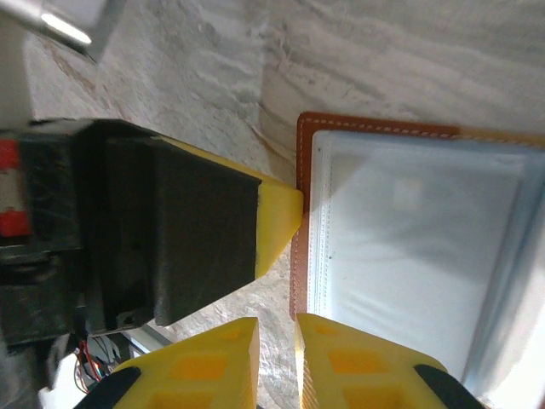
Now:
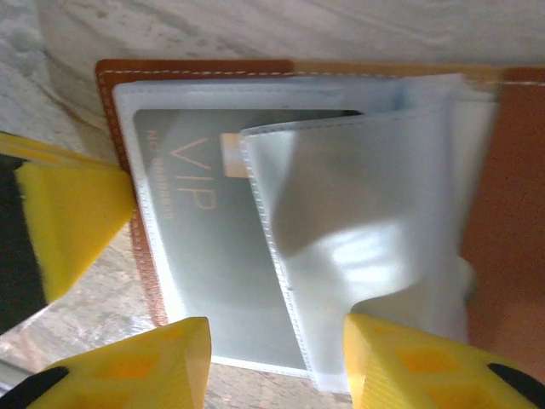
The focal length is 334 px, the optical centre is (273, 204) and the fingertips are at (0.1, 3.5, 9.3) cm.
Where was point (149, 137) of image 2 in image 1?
[339, 173]
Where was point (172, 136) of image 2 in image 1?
[357, 175]
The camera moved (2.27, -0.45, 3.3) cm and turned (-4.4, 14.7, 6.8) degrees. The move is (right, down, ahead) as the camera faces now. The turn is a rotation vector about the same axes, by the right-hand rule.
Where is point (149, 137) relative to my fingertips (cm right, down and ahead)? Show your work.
Match in image 1: (339, 173)
Lens distortion: small
Corrected for the turn = (339, 173) rotated by (4.4, -14.7, -6.8) degrees = (247, 145)
Disparity in x = 247 − 149 = 98 px
Pixels from centre = 247 − 273 = -26 px
Depth = (focal length × move right − pixels from centre × move ahead) ÷ disparity = (334 × 2.27 − (-26) × 3.3) ÷ 98 = (758.18 − (-85.8)) ÷ 98 = 843.98 ÷ 98 = 8.6 cm
Right of the camera = (x − centre x) × depth ÷ focal length = (149 − 273) × 8.6 ÷ 334 = -3.2 cm
Down from the camera = (y − centre y) × depth ÷ focal length = (137 − 204) × 8.6 ÷ 334 = -1.7 cm
Offset = (right, down, depth) − fingertips = (-3.2, -1.7, 8.6) − (0.1, 3.5, 9.3) = (-3.3, -5.2, -0.7) cm
If I closed now, would that point be between the fingertips? no
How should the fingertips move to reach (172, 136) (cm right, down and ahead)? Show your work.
Match in image 1: (357, 175)
Lens distortion: small
Corrected for the turn = (357, 175) rotated by (4.4, -14.7, -6.8) degrees = (265, 146)
Disparity in x = 265 − 172 = 93 px
Pixels from centre = 265 − 273 = -8 px
Depth = (focal length × move right − pixels from centre × move ahead) ÷ disparity = (334 × 2.27 − (-8) × 3.3) ÷ 93 = (758.18 − (-26.4)) ÷ 93 = 784.58 ÷ 93 = 8.4 cm
Right of the camera = (x − centre x) × depth ÷ focal length = (172 − 273) × 8.4 ÷ 334 = -2.5 cm
Down from the camera = (y − centre y) × depth ÷ focal length = (136 − 204) × 8.4 ÷ 334 = -1.7 cm
Offset = (right, down, depth) − fingertips = (-2.5, -1.7, 8.4) − (0.1, 3.5, 9.3) = (-2.6, -5.2, -0.9) cm
If I closed now, would that point be between the fingertips? no
